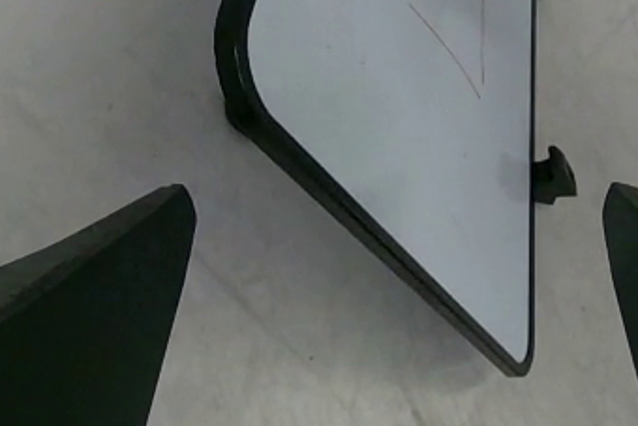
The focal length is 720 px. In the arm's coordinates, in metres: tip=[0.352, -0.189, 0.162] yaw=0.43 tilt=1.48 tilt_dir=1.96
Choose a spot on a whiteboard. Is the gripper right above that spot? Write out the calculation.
Whiteboard: pixel (376, 21)
Going straight down, the gripper lands at: (220, 361)
Gap right in the image ≈ 0.009 m
Gap up in the image ≈ 0.075 m
Image right, in the arm's axes = (cos(yaw), sin(yaw)) = (cos(0.43), sin(0.43)) = (0.909, 0.417)
Image up, in the arm's axes = (-sin(yaw), cos(yaw)) = (-0.417, 0.909)
Move = gap right × image right + gap up × image up = 0.009 × (0.909, 0.417) + 0.075 × (-0.417, 0.909) = (-0.023, 0.072) m
New position = tip + move = (0.352, -0.189) + (-0.023, 0.072) = (0.329, -0.117) m
Distance to move = √((-0.023)² + 0.072²) = 0.076 m
Lined up (within 0.02 m)? 0.076 ≥ 0.02, so no
